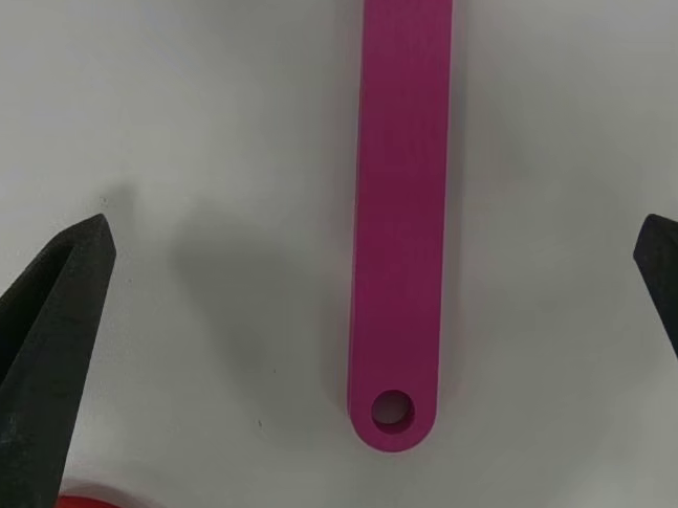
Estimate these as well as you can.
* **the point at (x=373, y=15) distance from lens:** 0.14 metres
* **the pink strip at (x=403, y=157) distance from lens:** 0.14 metres
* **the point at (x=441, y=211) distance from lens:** 0.14 metres
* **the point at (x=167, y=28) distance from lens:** 0.15 metres
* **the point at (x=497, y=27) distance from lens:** 0.15 metres
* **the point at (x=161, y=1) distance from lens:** 0.15 metres
